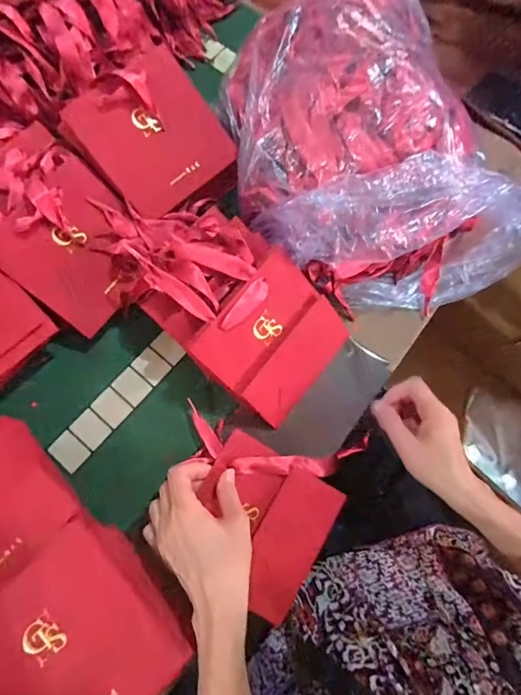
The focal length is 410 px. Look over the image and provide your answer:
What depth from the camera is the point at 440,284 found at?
481mm

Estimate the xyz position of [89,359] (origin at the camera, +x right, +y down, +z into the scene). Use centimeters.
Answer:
(-19.0, 1.3, 45.2)

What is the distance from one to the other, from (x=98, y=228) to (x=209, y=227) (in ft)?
0.409

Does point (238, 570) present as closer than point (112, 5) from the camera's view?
Yes

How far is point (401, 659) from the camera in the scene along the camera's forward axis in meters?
0.387

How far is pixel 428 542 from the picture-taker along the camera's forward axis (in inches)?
18.99

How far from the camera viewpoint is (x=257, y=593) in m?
0.392

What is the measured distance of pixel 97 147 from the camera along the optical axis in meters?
0.436

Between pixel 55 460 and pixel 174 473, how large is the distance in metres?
0.141

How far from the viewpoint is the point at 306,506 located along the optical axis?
0.422m

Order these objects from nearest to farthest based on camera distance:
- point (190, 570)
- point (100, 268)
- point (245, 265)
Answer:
point (190, 570), point (245, 265), point (100, 268)

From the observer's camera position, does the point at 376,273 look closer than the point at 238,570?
No

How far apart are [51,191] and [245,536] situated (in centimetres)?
39.1

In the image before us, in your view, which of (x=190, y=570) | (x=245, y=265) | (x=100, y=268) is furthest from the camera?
(x=100, y=268)

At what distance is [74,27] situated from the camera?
479 millimetres

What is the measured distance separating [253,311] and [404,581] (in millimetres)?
342

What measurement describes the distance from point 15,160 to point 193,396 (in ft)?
1.027

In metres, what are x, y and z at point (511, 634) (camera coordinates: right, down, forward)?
(0.249, 0.286, 0.405)

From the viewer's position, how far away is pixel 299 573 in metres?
0.405

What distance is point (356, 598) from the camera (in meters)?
0.459

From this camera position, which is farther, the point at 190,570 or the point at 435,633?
the point at 435,633

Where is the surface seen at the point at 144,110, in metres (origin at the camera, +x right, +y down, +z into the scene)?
(-0.125, -0.256, 0.442)
